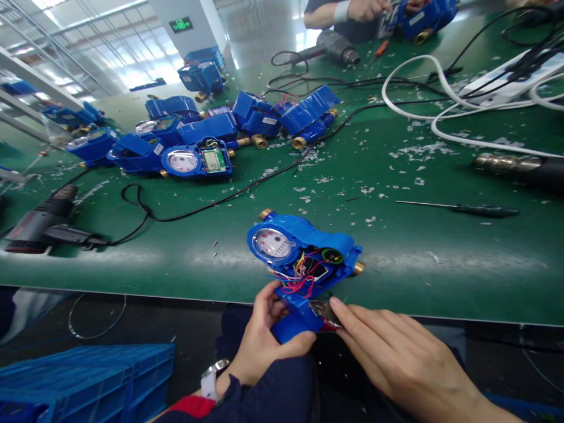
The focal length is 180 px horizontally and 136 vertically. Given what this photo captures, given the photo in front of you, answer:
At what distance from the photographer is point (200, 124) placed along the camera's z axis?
16.77 inches

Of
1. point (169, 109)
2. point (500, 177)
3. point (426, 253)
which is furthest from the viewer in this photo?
point (169, 109)

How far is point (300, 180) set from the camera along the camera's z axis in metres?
0.415

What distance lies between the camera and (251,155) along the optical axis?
1.634 feet

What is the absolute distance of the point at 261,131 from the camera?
466 millimetres

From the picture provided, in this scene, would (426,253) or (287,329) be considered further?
(426,253)

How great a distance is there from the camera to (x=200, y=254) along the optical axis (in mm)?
349

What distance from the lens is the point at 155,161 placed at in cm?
41.6

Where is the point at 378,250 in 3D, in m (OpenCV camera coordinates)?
(0.155, 0.086, 0.309)

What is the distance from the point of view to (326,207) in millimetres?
367

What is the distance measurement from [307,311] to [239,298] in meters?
0.144

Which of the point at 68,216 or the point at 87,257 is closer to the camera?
the point at 87,257

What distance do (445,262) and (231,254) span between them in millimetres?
342

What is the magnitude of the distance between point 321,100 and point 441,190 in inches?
13.61

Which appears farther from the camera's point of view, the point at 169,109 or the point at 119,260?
the point at 169,109

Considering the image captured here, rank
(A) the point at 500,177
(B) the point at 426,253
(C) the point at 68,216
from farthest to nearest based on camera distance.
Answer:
(C) the point at 68,216, (A) the point at 500,177, (B) the point at 426,253

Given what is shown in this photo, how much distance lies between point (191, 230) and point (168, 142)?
0.312 meters

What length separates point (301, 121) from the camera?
0.412 m

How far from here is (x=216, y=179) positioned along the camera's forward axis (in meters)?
0.463

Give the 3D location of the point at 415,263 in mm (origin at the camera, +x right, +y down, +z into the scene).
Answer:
(202, 107, 293)

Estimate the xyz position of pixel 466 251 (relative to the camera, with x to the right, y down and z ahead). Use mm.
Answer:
(277, 81, 296)

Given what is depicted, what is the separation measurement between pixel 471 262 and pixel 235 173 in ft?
1.608

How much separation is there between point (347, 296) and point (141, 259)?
405 millimetres
